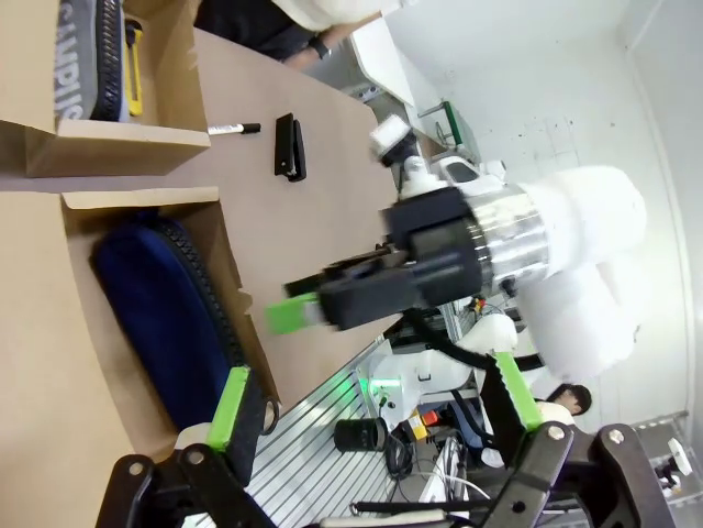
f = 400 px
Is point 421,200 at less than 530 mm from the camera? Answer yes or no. Yes.
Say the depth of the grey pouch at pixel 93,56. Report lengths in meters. Approx. 0.267 m.
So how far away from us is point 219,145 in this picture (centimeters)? Approx. 53.2 cm.
